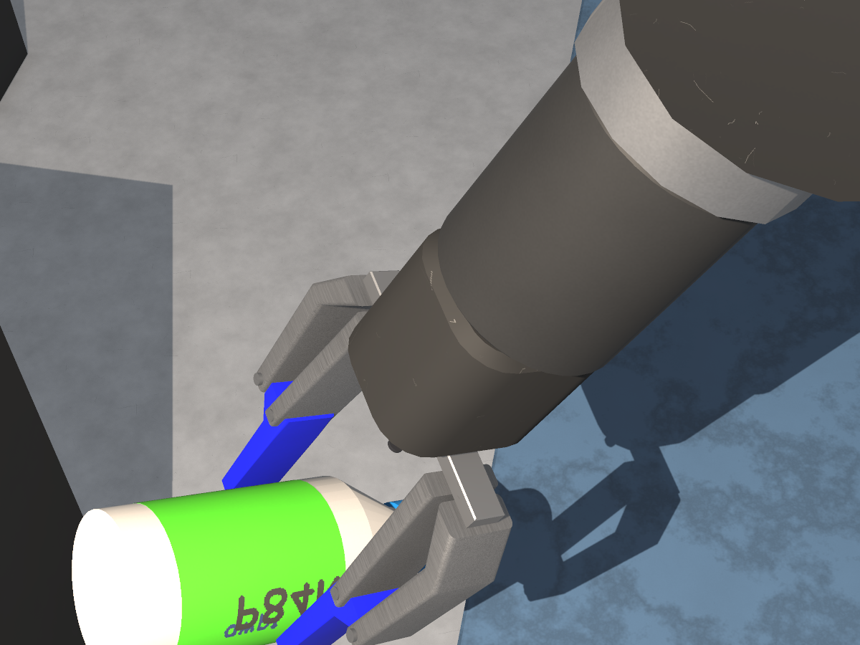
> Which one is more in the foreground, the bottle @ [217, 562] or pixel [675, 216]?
pixel [675, 216]
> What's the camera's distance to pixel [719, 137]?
approximately 282 mm
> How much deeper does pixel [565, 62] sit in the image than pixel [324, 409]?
approximately 1983 mm
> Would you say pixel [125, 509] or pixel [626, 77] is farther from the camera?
pixel [125, 509]
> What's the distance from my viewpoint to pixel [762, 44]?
approximately 260 mm
